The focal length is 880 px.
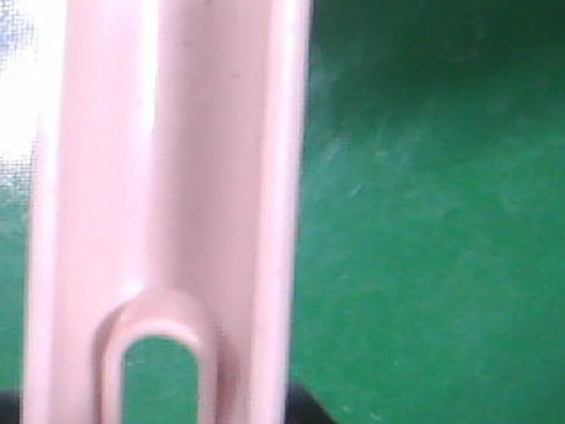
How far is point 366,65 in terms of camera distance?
0.646ft

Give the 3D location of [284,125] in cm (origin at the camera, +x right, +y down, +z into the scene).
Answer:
(0.0, -1.0, 10.1)

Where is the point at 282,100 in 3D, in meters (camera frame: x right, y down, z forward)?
(0.000, -0.013, 0.100)

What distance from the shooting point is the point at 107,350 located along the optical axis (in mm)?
118

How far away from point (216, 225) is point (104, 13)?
0.03m

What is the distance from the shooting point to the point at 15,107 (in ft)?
0.66

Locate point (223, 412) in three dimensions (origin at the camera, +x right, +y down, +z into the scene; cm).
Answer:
(-0.8, 2.6, 11.5)

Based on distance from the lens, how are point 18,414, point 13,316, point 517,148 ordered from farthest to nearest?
point 13,316
point 517,148
point 18,414

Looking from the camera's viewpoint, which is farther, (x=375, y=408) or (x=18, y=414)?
(x=375, y=408)

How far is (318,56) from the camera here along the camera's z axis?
19.6cm

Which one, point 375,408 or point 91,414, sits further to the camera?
point 375,408

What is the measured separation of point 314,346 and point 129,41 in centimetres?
13.1

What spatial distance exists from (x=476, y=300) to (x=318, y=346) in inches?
1.57

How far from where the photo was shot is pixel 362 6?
0.628 feet

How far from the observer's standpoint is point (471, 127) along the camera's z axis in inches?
7.97

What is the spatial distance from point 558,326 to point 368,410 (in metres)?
0.05

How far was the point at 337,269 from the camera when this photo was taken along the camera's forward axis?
0.719 ft

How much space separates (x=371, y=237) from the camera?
0.705 feet

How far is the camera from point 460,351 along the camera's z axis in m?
0.23

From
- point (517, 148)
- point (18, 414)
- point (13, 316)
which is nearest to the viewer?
point (18, 414)

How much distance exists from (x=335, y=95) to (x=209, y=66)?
9.0 cm

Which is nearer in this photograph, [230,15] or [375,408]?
[230,15]
